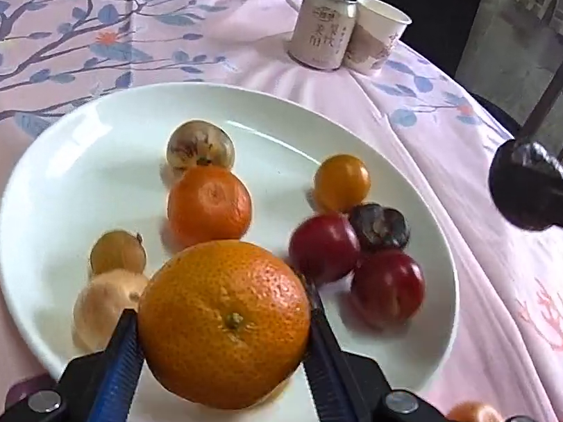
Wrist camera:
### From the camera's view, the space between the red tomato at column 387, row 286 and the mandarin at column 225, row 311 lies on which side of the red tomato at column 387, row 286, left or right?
left

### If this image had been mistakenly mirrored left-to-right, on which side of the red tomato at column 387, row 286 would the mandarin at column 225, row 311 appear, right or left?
right

